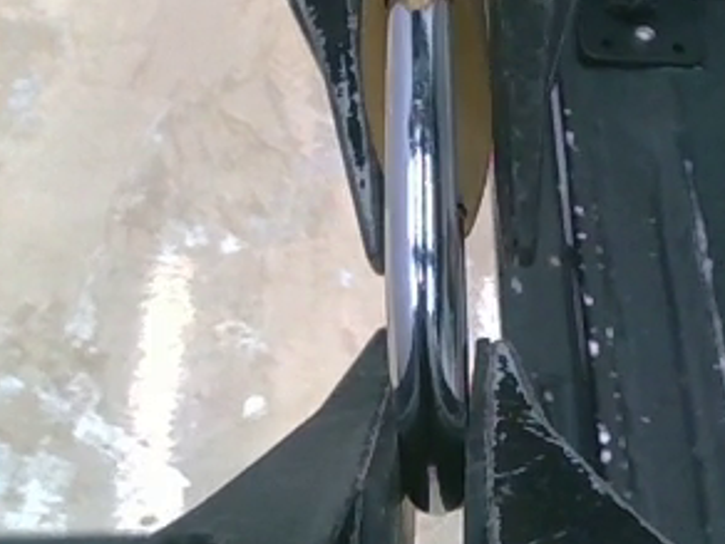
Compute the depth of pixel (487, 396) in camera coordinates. The depth of pixel (487, 396) is 11 cm.
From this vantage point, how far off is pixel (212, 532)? In camera coordinates, pixel (212, 532) has a depth of 8 cm.
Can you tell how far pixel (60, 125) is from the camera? From the viewpoint of this photo, pixel (60, 125) is 48 cm away.
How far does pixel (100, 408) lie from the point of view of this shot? The camera sees pixel (100, 408) at a depth of 42 cm.
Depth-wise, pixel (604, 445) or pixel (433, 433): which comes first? Comparing pixel (604, 445) with pixel (433, 433), the nearer to the camera is pixel (433, 433).
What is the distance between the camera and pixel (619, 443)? Measured from the camera, pixel (619, 443) is 42 cm away.
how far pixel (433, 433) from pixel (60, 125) The distance separating pixel (433, 433) and pixel (60, 125) is roughly 40 cm.
